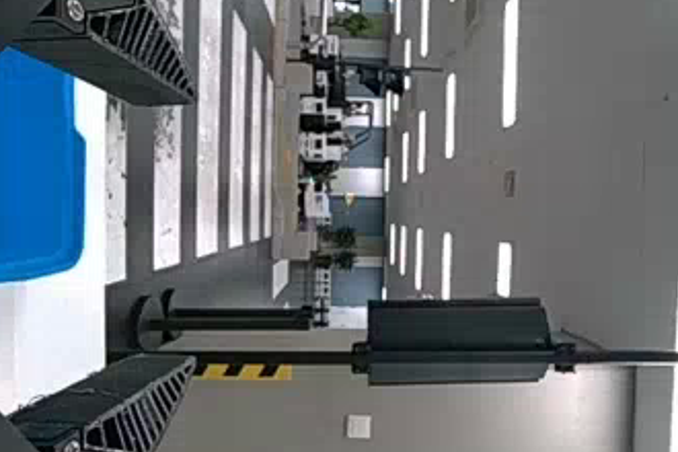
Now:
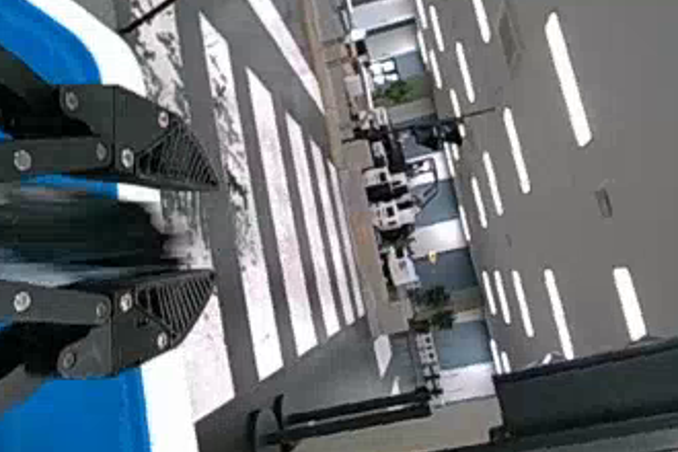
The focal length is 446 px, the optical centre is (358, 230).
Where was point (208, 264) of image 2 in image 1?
[122, 144]
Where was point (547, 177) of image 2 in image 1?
[470, 149]
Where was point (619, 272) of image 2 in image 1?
[503, 246]
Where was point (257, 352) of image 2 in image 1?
[156, 243]
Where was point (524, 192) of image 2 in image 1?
[447, 157]
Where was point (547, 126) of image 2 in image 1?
[482, 100]
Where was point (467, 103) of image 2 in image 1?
[418, 57]
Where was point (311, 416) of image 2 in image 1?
[197, 312]
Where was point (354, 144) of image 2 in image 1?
[298, 66]
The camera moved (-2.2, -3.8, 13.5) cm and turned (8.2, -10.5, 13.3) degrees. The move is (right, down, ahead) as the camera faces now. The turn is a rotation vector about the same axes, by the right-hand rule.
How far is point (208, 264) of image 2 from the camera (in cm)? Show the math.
Same point in image 1: (122, 144)
Lens distortion: small
With the camera's turn undone = (122, 144) rotated by (-8.2, 10.5, -13.3) degrees = (214, 255)
Disparity in y = 255 − 264 = -9 px, too small to triangulate
Depth ≈ 213.3 cm
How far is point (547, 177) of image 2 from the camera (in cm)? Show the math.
Same point in image 1: (470, 149)
Lens distortion: small
With the camera's turn undone = (470, 149) rotated by (-8.2, 10.5, -13.3) degrees = (542, 176)
Disparity in x = 542 − 547 = -5 px, too small to triangulate
Depth ≈ 535.2 cm
